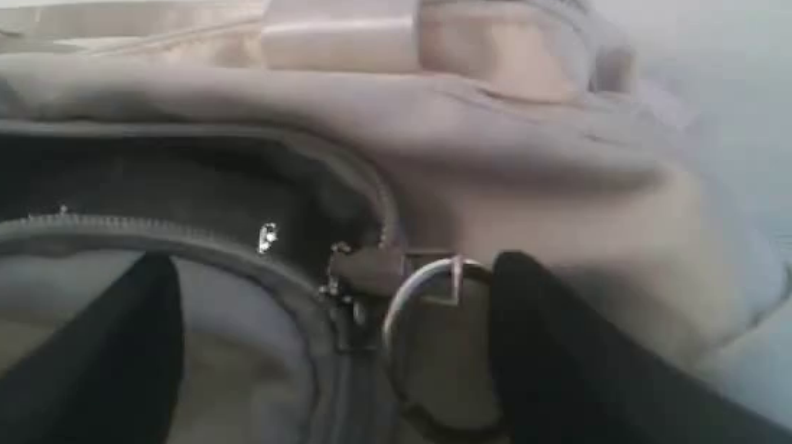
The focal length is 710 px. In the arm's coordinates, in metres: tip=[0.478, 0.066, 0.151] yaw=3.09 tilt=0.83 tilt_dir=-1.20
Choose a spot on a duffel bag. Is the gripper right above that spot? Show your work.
Duffel bag: at (531, 165)
Spot straight below the gripper: (494, 366)
Gap right in the picture ~ 0.034 m
Gap up in the picture ~ 0.026 m
Picture right, in the arm's axes = (cos(yaw), sin(yaw)) = (cos(3.09), sin(3.09)) = (-0.999, 0.052)
Picture up, in the arm's axes = (-sin(yaw), cos(yaw)) = (-0.052, -0.999)
Move = gap right * picture right + gap up * picture up = 0.034 * (-0.999, 0.052) + 0.026 * (-0.052, -0.999) = (-0.035, -0.024) m
New position = tip + move = (0.478, 0.066) + (-0.035, -0.024) = (0.443, 0.042) m
Length of the move = sqrt((-0.035)**2 + (-0.024)**2) = 0.042 m
Lined up (within 0.02 m)? 0.042 >= 0.02, so no
